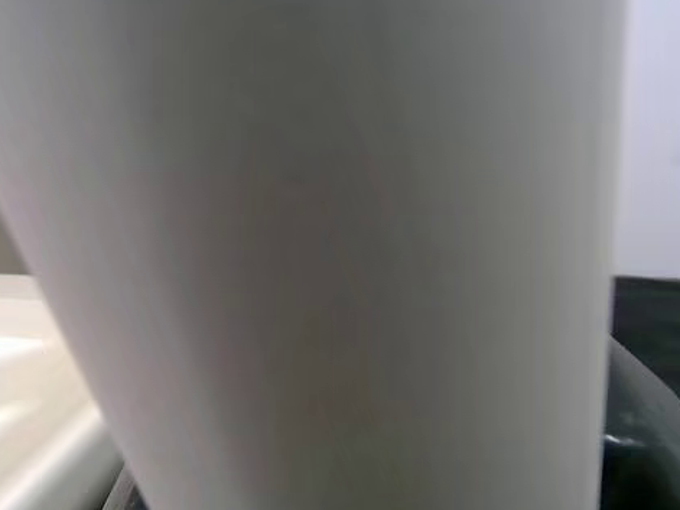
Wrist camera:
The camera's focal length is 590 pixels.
How much distance lies between point column 490, row 107 and point column 376, row 376, point to point, in inches? Round it. Return JSON. Answer: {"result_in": 1}
How far into the scene is point column 243, row 218, counting from the camera, in inches? Round it. Return JSON. Answer: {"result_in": 2}
I'm checking: point column 194, row 363 further than 3.1 inches from the camera? Return JSON. Answer: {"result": false}
camera to point column 192, row 191 distance pls
Report lengths in inches. Round it. Return JSON. Answer: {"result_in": 2}
Depth to point column 490, row 107, please. Report lengths in inches. Round it. Return JSON. Answer: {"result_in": 2}
How far is point column 376, row 376 from where the picture was taken, in inches? Round it. Return JSON. Answer: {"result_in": 2}
Give me the direct distance from point column 192, row 191 to point column 547, row 450. Report lengths in inches. Round it. Return JSON. Answer: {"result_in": 2}
